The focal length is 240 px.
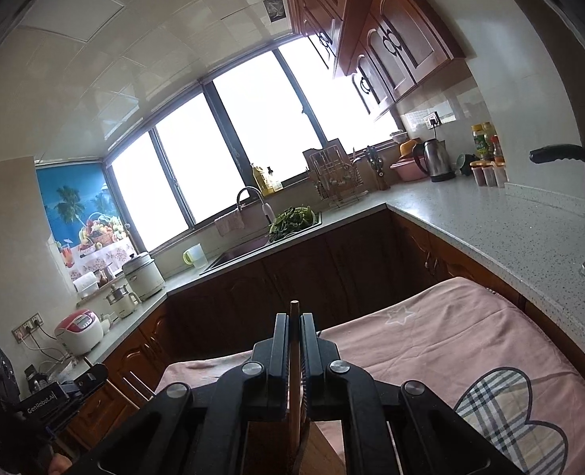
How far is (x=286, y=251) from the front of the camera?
125.1 cm

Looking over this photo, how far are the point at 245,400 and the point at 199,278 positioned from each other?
140.2 centimetres

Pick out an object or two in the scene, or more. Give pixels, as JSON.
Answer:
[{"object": "stove pan handle", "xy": [560, 154]}]

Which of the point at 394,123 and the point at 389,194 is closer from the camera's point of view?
the point at 389,194

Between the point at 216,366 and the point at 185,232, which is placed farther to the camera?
the point at 185,232

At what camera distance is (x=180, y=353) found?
1.285m

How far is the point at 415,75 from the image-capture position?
0.709m

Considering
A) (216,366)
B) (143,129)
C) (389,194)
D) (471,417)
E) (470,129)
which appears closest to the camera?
(471,417)

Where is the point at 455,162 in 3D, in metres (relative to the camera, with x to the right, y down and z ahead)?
(0.875, -0.423, 1.066)

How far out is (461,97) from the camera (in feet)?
2.640

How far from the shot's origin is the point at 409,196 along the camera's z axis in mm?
1041

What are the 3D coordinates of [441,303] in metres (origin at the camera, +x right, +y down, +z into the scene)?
(0.281, 0.119, 0.384)

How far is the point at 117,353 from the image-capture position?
2.845 ft

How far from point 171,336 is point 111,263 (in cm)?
103.5

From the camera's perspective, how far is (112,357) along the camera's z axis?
825 millimetres

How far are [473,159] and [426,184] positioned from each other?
0.990 feet

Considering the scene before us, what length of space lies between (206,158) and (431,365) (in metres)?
2.086

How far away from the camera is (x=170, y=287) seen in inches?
59.01
